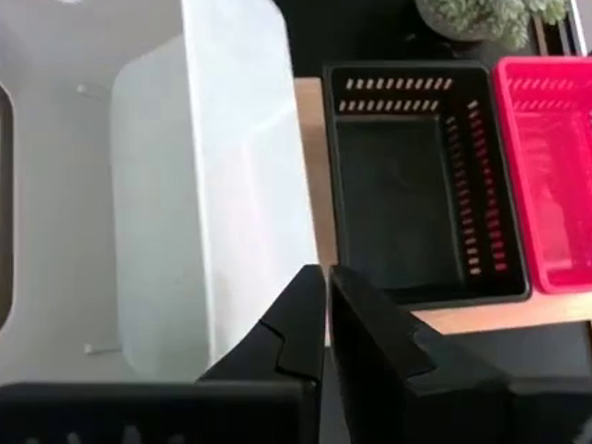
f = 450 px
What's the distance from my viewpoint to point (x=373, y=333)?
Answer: Approximately 7.3 centimeters
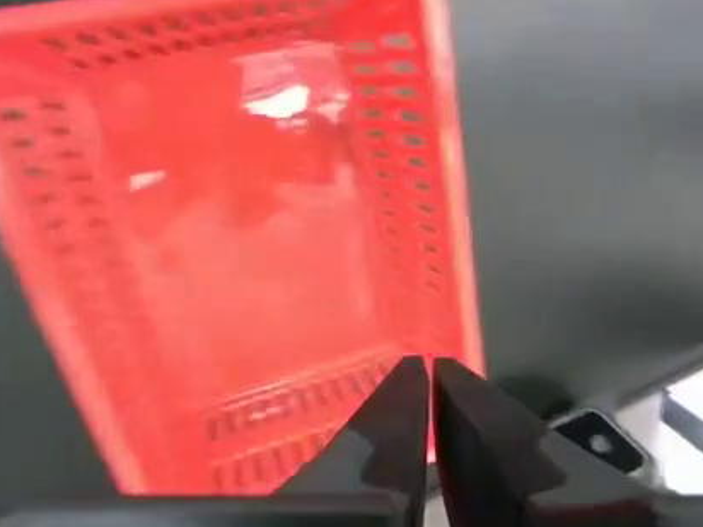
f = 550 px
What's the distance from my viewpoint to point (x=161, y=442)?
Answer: Approximately 18.1 centimeters
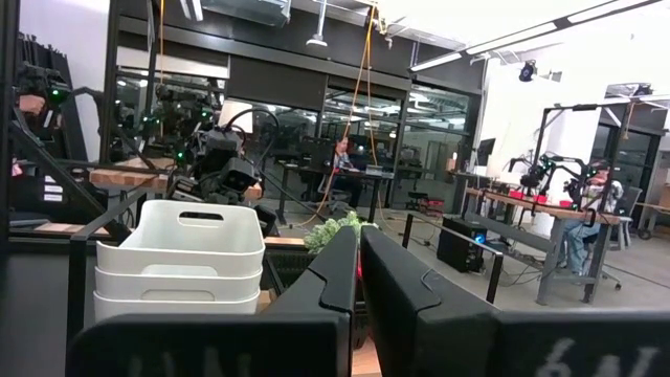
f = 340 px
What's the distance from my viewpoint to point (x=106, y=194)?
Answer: Approximately 139.7 centimeters
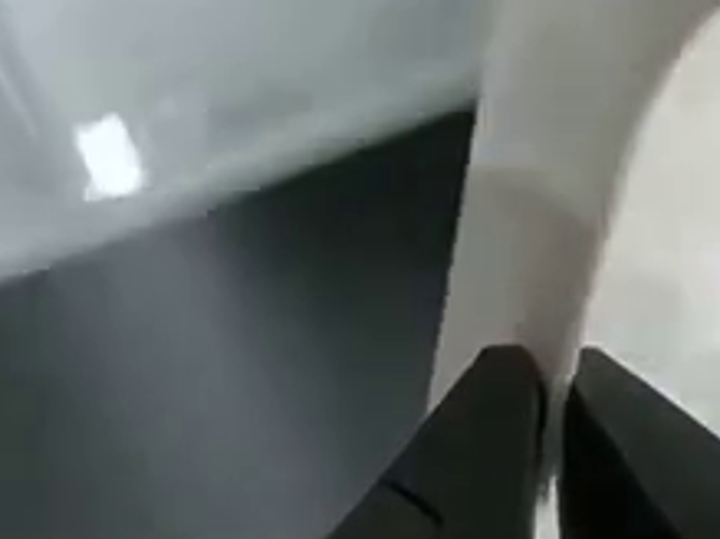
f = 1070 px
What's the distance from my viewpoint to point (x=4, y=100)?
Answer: Approximately 29.1 centimeters
